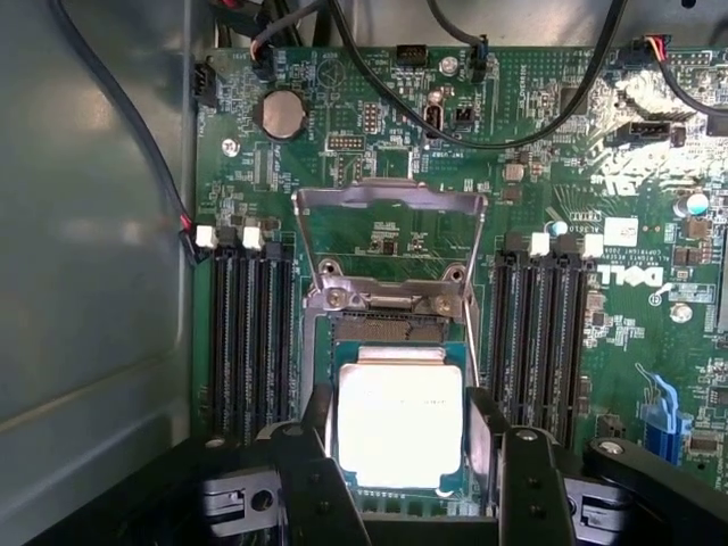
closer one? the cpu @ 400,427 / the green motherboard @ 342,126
The cpu.

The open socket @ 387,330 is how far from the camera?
~193 mm.

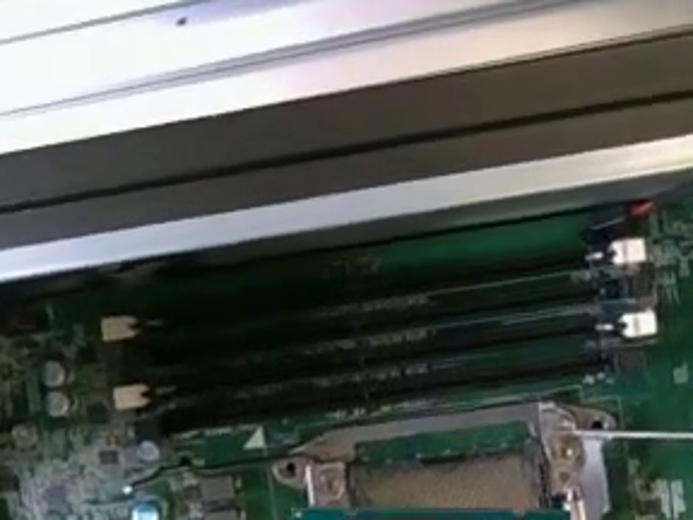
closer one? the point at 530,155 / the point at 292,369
The point at 530,155.

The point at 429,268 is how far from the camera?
~288 mm.

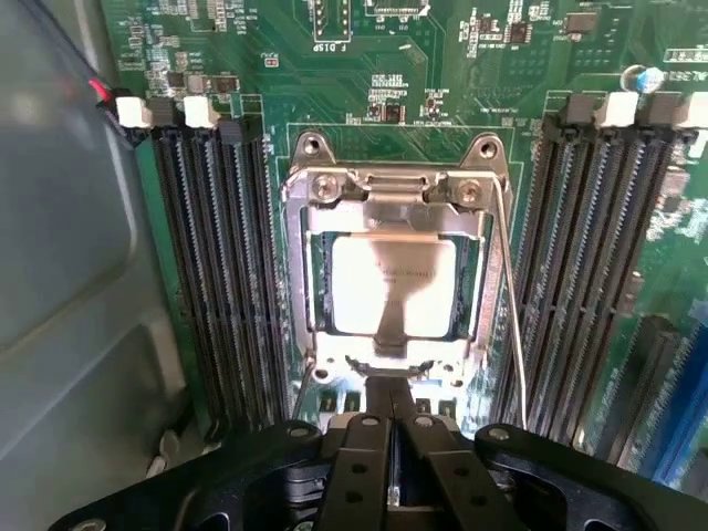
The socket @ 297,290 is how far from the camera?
~166 mm.

